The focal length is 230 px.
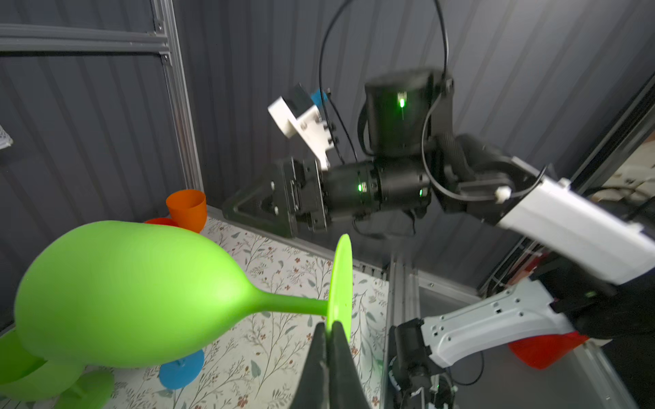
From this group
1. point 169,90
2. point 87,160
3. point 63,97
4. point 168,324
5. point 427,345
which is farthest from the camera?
point 169,90

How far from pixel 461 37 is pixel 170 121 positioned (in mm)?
761

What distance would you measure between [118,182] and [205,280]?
27.06 inches

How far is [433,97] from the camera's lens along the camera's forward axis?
7.63 inches

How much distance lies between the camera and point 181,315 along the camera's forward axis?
3.90 inches

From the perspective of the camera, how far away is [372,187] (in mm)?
231

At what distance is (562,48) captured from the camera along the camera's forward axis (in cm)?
40.0

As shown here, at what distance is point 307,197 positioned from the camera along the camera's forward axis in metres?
0.213

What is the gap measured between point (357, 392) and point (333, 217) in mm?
189

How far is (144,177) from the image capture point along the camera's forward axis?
2.130ft

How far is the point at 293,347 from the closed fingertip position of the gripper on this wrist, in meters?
0.480

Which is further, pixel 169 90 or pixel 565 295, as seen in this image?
pixel 169 90

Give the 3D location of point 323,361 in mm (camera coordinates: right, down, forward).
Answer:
(-1, 46, 72)

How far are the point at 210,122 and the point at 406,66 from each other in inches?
21.88

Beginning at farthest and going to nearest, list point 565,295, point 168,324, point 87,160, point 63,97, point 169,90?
point 169,90, point 87,160, point 63,97, point 565,295, point 168,324

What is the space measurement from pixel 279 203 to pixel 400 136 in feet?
0.393

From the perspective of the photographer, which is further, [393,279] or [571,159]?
[393,279]

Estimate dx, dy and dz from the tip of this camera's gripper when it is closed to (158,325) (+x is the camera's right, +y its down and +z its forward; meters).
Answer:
(-0.071, -0.003, 0.003)

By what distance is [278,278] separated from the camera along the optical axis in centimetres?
63.0

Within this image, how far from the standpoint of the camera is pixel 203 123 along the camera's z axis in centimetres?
69.8

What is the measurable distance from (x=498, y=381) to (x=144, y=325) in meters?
0.715

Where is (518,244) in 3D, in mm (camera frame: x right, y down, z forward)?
(490, 96, 590)

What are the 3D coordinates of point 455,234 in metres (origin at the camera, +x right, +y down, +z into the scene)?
(0.354, 0.078, 0.637)

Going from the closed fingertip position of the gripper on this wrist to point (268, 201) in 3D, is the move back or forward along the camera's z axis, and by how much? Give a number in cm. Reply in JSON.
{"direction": "forward", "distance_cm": 12.2}

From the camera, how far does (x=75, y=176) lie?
1.635ft

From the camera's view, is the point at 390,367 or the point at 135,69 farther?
the point at 135,69

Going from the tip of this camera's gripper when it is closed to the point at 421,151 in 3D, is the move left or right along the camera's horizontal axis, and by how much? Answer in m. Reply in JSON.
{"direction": "right", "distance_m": 0.086}
